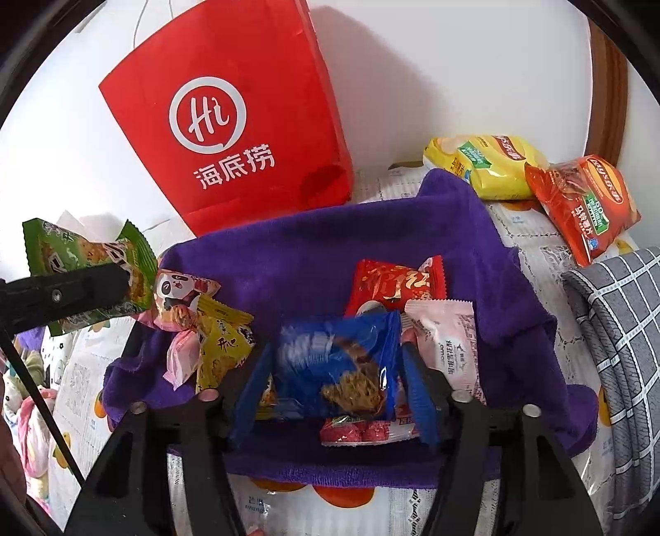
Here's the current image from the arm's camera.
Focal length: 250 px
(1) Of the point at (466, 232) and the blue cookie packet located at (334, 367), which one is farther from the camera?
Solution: The point at (466, 232).
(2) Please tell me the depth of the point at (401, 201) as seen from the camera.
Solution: ~21.1 centimeters.
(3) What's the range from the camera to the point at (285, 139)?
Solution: ~21.0 centimeters.
